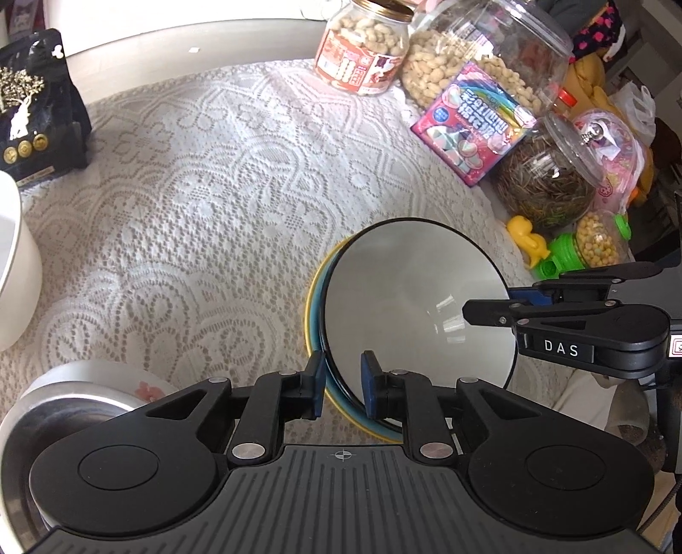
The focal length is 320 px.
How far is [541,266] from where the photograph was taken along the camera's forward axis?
370 mm

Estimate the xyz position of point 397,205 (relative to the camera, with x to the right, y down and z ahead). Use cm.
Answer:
(6.0, -8.1, 33.3)

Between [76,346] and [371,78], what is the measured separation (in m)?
0.445

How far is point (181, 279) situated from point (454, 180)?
338 mm

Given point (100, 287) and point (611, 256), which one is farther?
point (611, 256)

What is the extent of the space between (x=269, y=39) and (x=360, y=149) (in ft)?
4.132

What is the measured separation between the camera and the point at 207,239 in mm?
247

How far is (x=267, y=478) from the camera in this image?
0.169 ft

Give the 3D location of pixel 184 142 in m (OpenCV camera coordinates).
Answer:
(-0.159, -0.140, 0.271)

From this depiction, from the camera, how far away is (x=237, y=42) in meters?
1.019

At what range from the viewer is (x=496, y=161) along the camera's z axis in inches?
14.02

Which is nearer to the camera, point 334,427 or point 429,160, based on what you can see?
point 334,427

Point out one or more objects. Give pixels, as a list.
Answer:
- yellow-rimmed plate [313, 310]

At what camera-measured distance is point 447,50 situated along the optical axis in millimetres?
343

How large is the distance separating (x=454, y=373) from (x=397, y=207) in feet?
0.655

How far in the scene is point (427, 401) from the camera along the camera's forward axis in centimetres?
8.1

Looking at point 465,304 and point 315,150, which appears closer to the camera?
point 465,304

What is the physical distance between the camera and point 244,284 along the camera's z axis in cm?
24.4
